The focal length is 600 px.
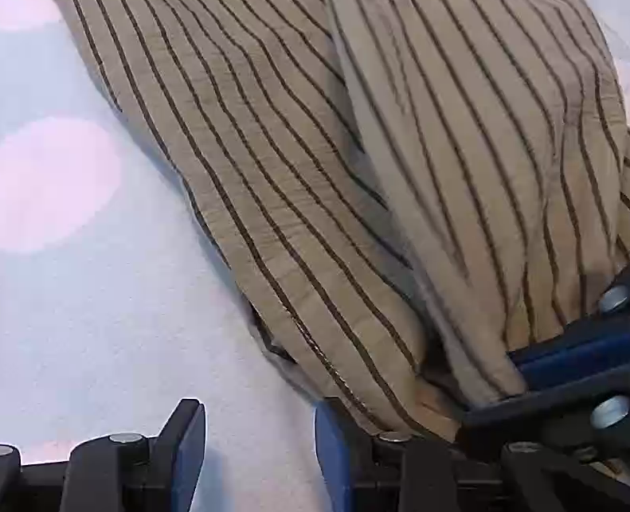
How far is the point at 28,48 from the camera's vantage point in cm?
27.3

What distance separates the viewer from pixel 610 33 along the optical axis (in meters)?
0.338

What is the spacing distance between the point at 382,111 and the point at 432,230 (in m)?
0.044

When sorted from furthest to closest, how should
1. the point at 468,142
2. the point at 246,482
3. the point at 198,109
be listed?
the point at 198,109
the point at 468,142
the point at 246,482

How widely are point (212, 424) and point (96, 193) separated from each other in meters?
0.105

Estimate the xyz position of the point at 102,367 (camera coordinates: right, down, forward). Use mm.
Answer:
(-71, 37, 189)

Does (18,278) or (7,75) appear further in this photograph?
(7,75)

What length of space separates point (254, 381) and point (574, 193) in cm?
13.3

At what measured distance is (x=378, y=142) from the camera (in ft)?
0.624

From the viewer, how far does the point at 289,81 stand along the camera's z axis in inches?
10.01

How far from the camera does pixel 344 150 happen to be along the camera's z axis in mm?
230

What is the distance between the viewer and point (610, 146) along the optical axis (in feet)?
0.697

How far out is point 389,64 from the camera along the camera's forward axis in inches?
8.27

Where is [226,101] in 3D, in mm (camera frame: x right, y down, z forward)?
(-36, -65, 244)

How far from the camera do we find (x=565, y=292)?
0.195m

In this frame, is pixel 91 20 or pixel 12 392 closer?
pixel 12 392

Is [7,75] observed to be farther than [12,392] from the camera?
Yes

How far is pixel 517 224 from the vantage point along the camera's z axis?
18.9 cm

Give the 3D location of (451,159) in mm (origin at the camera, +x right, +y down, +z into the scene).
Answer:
(46, -32, 197)

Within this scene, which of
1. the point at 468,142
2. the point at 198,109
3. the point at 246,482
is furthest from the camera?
the point at 198,109

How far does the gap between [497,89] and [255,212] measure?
0.330 feet

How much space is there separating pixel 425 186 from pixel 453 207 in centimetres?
1.1

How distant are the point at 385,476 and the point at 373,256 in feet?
0.348
